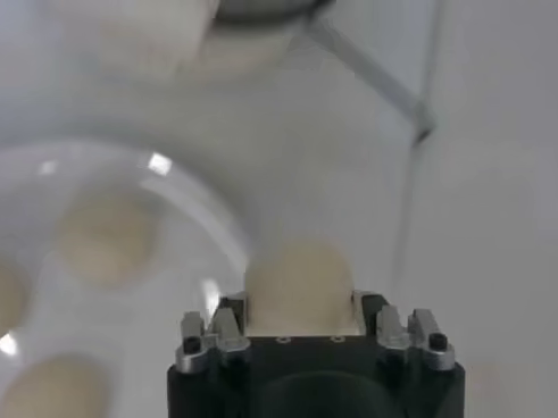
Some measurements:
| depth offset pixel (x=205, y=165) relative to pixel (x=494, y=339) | -4.9 inches |
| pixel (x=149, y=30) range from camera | 11.4 inches |
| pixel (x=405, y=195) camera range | 18.3 inches |
